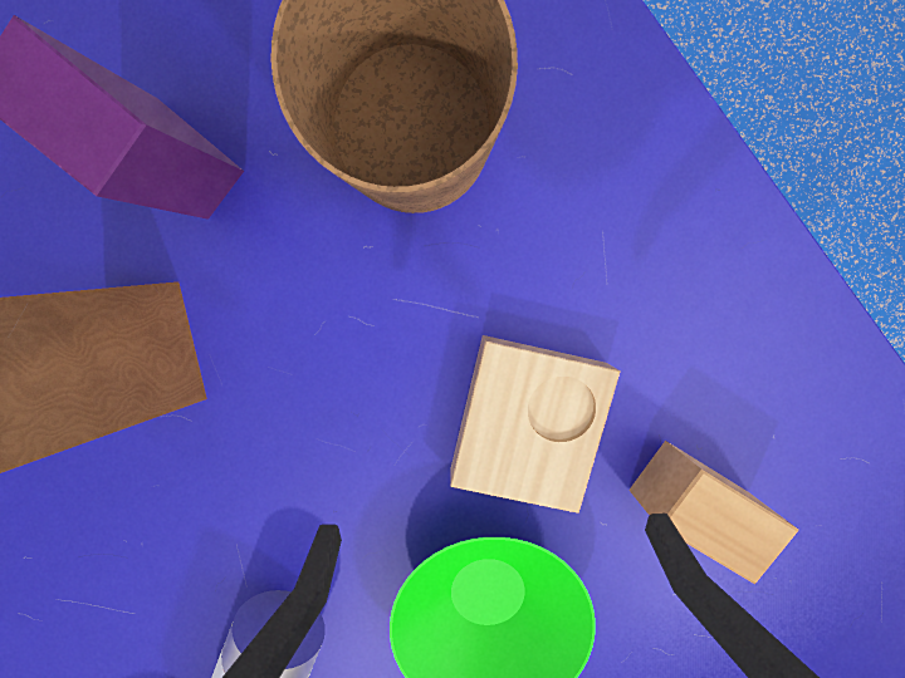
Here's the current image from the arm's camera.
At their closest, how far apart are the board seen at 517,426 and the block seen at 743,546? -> 28 millimetres
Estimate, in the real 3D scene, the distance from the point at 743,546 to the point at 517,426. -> 108 millimetres
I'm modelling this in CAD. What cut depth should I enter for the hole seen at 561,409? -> 3 millimetres
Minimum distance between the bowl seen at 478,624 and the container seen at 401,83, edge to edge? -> 144 millimetres
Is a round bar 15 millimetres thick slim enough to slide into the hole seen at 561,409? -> Yes
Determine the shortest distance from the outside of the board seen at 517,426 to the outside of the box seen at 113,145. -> 129 millimetres
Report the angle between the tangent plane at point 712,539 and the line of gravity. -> 90 deg
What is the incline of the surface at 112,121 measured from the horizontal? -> 0 deg
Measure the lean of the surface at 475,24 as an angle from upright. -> 2 deg
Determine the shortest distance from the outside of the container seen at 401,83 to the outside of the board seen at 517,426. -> 60 millimetres
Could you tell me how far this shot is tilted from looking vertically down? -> 9 deg
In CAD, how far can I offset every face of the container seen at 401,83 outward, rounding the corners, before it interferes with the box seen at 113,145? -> 41 millimetres
